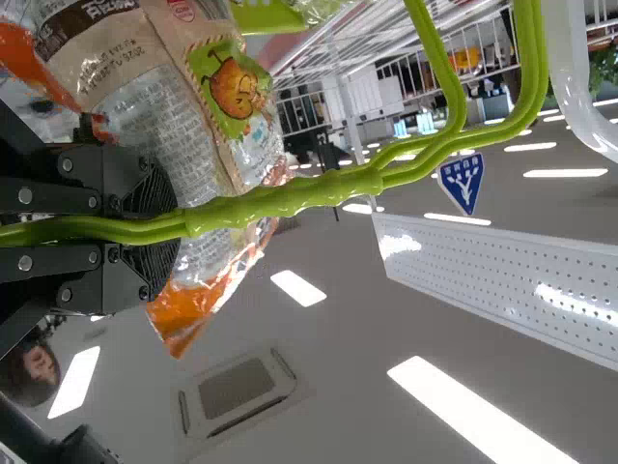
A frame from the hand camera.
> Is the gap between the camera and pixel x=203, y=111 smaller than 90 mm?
No.
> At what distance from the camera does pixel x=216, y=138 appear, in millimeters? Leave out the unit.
193
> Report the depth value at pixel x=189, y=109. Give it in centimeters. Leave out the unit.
18.3
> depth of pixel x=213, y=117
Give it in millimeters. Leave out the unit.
193
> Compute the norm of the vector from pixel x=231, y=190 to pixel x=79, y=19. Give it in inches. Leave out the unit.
4.1
